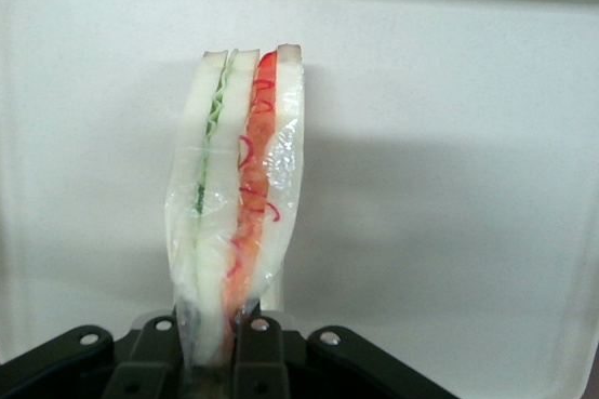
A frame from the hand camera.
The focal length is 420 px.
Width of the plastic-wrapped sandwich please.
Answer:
About 4.3cm
